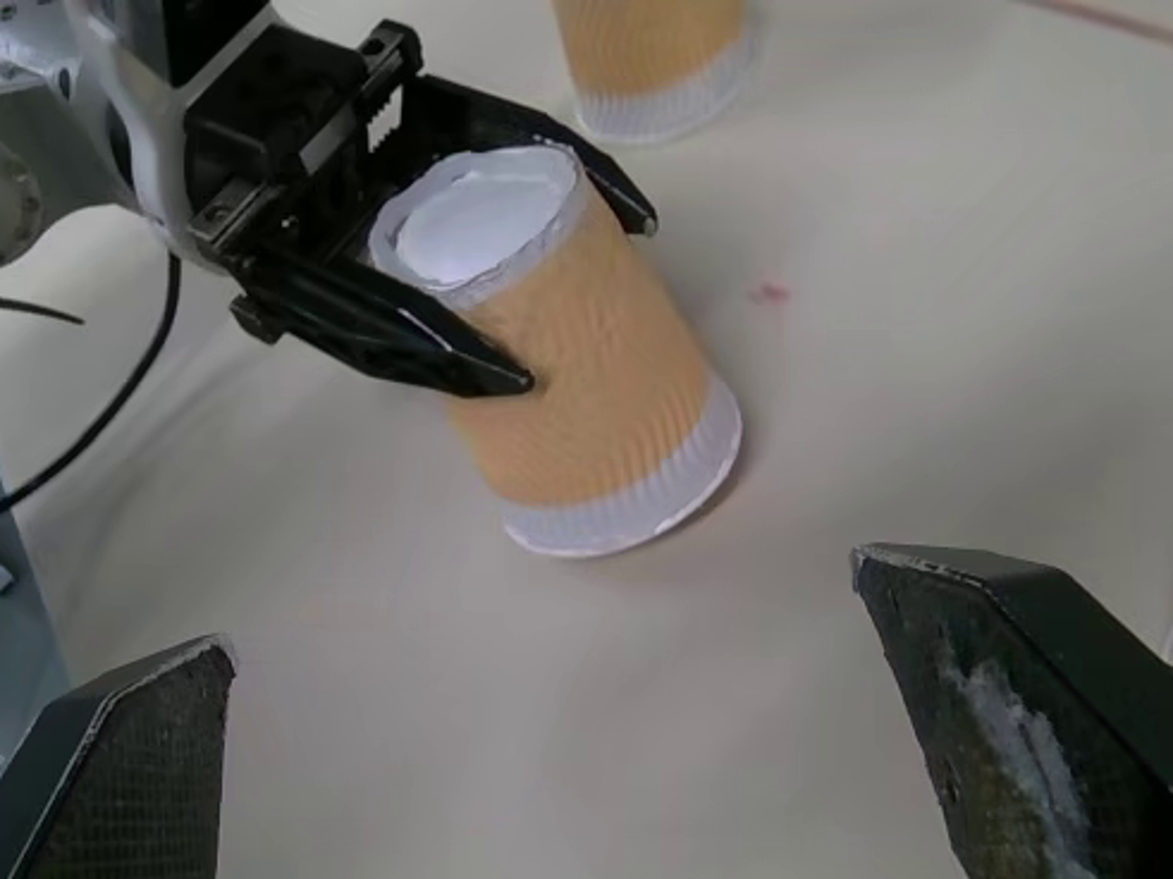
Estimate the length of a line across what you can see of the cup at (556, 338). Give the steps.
Real size: about 11.3 cm
Edge pixels: (462, 152), (658, 537)
Size in pixels = sqrt((658 - 462)^2 + (537 - 152)^2) = 432 px
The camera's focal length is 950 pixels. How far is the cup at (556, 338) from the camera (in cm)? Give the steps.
Depth = focal length * real size / size in pixels = 950 * 11.3 / 432 = 24.8 cm
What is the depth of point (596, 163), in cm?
25.3
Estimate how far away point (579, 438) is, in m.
0.24
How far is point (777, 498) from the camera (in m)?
0.26
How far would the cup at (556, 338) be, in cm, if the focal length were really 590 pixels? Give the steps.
Depth = focal length * real size / size in pixels = 590 * 11.3 / 432 = 15.4 cm
